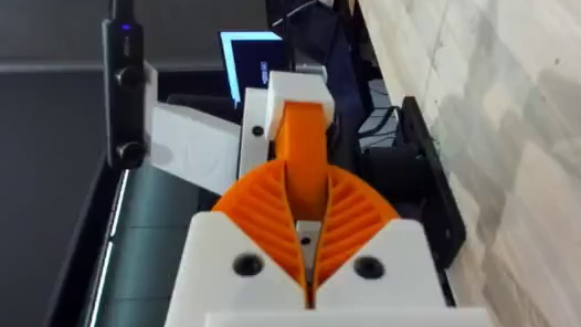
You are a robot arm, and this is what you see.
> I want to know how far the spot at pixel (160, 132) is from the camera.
I'd estimate 335mm.
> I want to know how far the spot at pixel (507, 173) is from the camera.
I'd estimate 289mm.
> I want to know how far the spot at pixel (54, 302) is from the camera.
I'd estimate 2323mm.
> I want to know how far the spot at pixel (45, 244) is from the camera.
I'd estimate 2591mm.
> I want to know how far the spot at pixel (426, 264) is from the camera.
I'd estimate 130mm.
